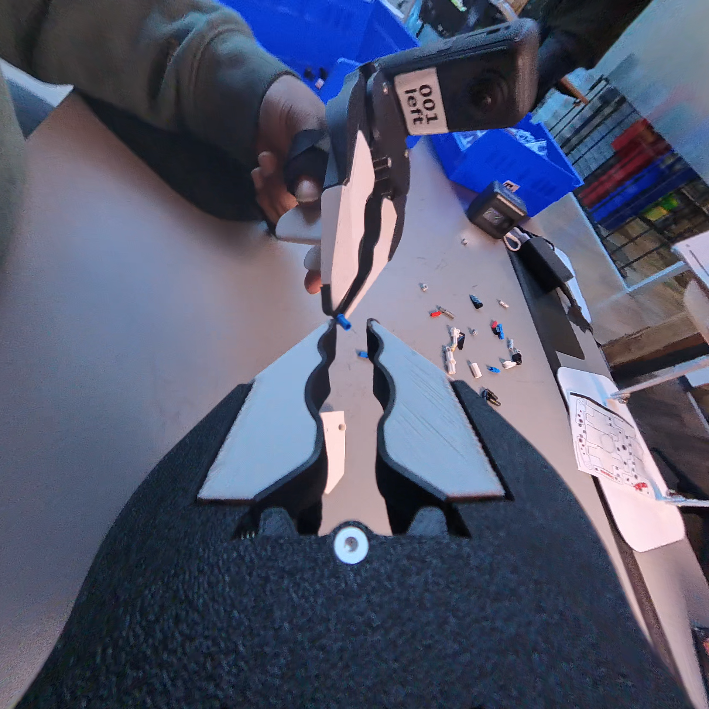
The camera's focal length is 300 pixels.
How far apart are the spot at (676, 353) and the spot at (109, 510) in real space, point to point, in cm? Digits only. 233.3
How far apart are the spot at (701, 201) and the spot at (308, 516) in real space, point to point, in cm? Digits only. 544.4
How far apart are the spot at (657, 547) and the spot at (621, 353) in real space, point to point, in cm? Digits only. 238.6
